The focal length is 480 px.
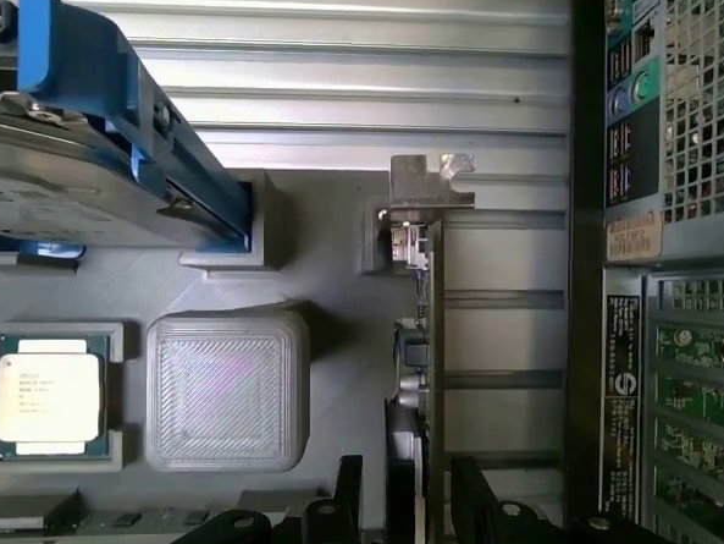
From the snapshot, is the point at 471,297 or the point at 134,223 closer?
the point at 134,223

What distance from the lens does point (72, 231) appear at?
176mm

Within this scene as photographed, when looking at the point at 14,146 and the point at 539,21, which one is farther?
the point at 539,21

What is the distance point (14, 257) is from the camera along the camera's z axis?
0.18 m

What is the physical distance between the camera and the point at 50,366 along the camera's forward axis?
20.4 cm

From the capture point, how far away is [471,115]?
24.0 centimetres

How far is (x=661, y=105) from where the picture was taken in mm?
182

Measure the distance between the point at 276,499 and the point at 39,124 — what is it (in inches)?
7.14

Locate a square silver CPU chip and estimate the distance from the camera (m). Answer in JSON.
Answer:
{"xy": [51, 397], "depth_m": 0.203}

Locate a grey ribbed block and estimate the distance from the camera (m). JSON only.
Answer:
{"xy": [225, 383], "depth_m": 0.083}

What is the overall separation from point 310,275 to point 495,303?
0.299 ft

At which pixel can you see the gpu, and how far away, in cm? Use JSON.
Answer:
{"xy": [423, 352], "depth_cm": 15.5}

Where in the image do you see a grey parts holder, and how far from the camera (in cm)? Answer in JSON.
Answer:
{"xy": [311, 249], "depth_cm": 22.7}

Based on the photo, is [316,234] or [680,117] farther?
[316,234]

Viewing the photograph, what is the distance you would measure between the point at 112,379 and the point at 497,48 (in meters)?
0.24

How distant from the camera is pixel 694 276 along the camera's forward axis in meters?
0.19

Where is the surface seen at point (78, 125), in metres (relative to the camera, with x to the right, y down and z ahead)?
(-0.049, -0.025, 0.084)

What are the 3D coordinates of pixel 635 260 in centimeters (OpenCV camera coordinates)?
(11.4, -0.5, 19.7)

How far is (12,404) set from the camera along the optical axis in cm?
20.2

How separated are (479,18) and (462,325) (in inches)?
6.05

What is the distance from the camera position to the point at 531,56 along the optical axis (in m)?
0.24
